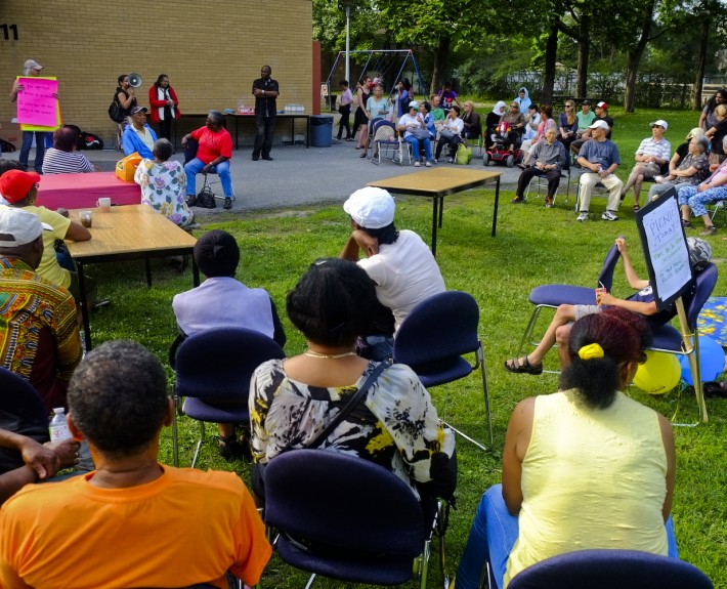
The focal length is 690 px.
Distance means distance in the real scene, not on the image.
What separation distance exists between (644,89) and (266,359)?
3751cm

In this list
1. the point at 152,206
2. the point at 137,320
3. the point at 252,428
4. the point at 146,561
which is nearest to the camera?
the point at 146,561

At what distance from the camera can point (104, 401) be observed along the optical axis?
1.61 meters

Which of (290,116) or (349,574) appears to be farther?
(290,116)

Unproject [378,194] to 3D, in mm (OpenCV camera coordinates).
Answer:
(91, -618, 4223)

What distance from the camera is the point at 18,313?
3.07 m

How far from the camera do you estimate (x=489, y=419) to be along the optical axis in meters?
3.95

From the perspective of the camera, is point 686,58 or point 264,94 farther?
point 686,58

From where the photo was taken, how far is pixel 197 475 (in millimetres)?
1737

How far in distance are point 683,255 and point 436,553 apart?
255 centimetres

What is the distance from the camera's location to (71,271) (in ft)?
17.6

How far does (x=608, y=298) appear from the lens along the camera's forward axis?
4.60m

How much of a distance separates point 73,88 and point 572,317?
13.4 metres

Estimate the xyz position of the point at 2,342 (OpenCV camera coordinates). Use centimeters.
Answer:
(-159, 21, 303)

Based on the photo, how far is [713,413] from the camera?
177 inches

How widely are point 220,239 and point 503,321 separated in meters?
3.00

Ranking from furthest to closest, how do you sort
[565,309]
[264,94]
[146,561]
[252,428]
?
[264,94] → [565,309] → [252,428] → [146,561]

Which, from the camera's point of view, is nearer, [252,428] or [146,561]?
[146,561]

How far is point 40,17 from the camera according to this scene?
46.0 ft

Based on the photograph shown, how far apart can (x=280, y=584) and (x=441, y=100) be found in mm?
17515

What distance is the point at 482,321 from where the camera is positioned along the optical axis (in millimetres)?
5871

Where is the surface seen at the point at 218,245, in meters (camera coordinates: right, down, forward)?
(-0.78, -0.26, 3.68)

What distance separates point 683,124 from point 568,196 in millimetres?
17961
